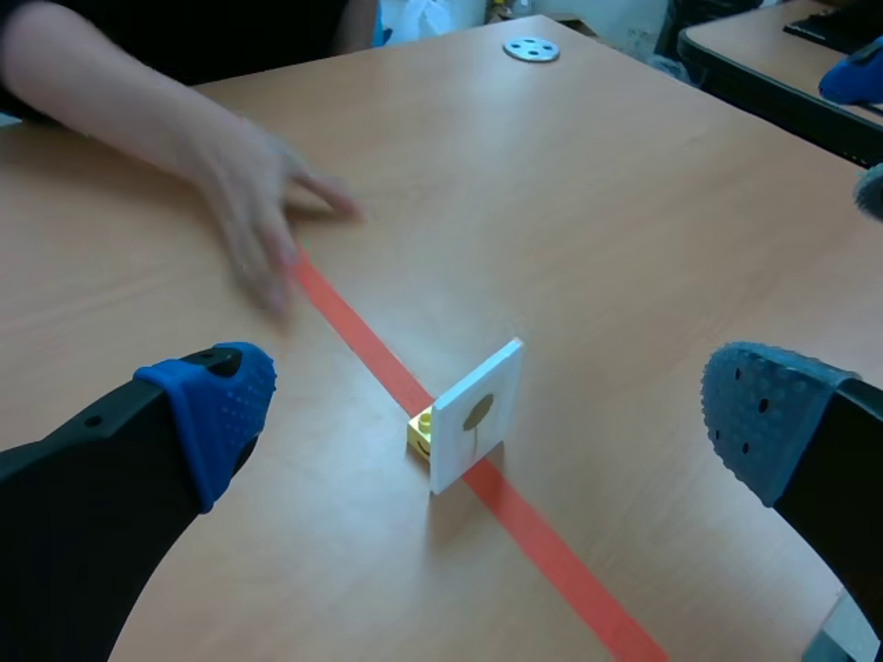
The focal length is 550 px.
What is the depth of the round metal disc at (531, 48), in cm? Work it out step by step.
True size ≈ 6.9 cm
Opposite edges: (504, 48), (559, 48)
Apparent size = 559 - 504 = 55 px
Distance from the camera = focal length · true size / apparent size = 550 · 6.9 / 55 = 69.0 cm
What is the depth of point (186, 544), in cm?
26.3
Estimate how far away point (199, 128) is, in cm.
38.3
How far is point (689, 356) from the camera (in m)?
0.367
